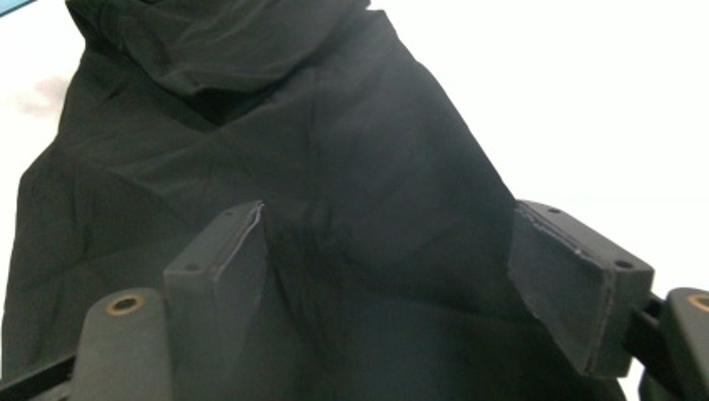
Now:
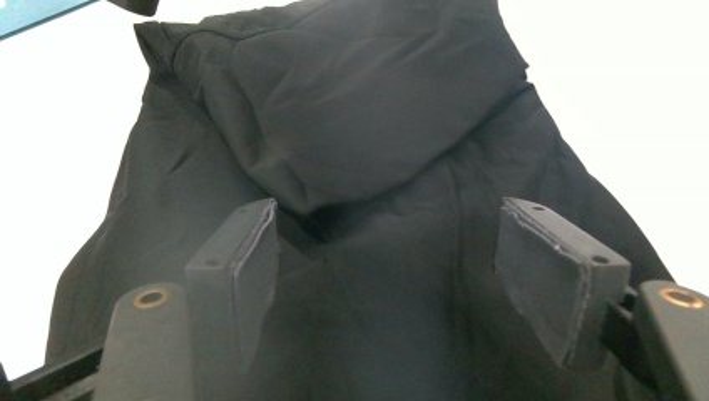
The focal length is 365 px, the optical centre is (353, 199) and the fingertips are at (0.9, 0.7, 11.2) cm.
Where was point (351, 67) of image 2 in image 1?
[242, 12]
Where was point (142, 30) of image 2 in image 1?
[73, 6]
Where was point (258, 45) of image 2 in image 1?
[167, 5]
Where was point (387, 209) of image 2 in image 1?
[271, 102]
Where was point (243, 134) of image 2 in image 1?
[154, 60]
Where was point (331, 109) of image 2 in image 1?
[227, 43]
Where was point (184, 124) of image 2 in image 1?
[114, 74]
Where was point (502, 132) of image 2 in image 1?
[356, 45]
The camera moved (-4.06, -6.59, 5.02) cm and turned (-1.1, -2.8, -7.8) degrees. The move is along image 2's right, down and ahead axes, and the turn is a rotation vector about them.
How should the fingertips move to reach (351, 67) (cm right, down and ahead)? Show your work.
Match in image 1: (242, 12)
Lens distortion: small
With the camera's turn undone = (242, 12) rotated by (1.1, 2.8, 7.8) degrees = (287, -7)
Disparity in y = -7 - 67 = -74 px
Pixels from centre = -7 - 199 = -206 px
Depth = (focal length * move down - pixels from centre * move ahead) / disparity = (365 * (-6.59) - (-206) * 5.02) / (-74) = (-2405.35 - (-1034.12)) / (-74) = -1371.23 / (-74) = 18.5 cm
Right of the camera = (x - centre x) * depth / focal length = (351 - 353) * 18.5 / 365 = -0.1 cm
Down from the camera = (y - centre y) * depth / focal length = (67 - 199) * 18.5 / 365 = -6.7 cm
Offset = (right, down, depth) - fingertips = (-0.1, -6.7, 18.5) - (0.9, 0.7, 11.2) = (-1.0, -7.4, 7.3) cm
Between the fingers? no
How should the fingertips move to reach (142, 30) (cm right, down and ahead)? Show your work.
Match in image 1: (73, 6)
Lens distortion: small
With the camera's turn undone = (73, 6) rotated by (1.1, 2.8, 7.8) degrees = (126, -31)
Disparity in y = -31 - 30 = -61 px
Pixels from centre = -31 - 199 = -230 px
Depth = (focal length * move down - pixels from centre * move ahead) / disparity = (365 * (-6.59) - (-230) * 5.02) / (-61) = (-2405.35 - (-1154.6)) / (-61) = -1250.75 / (-61) = 20.5 cm
Right of the camera: about -12.0 cm
Down from the camera: about -9.6 cm
Offset = (right, down, depth) - fingertips = (-12.0, -9.6, 20.5) - (0.9, 0.7, 11.2) = (-12.9, -10.3, 9.3) cm
Between the fingers? no
